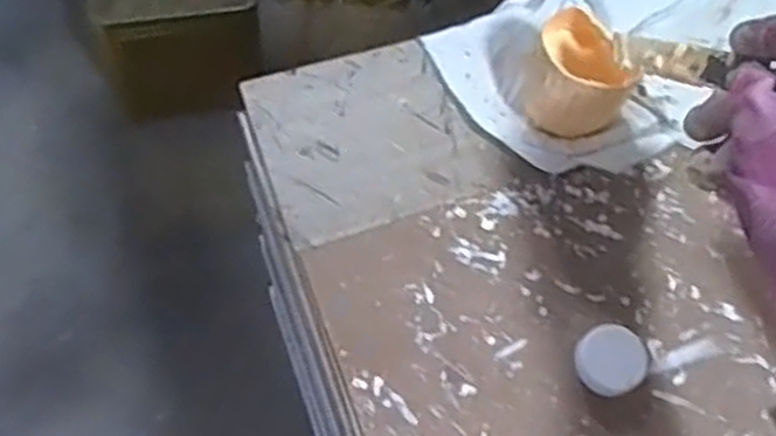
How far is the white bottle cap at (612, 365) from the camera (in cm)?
44.9
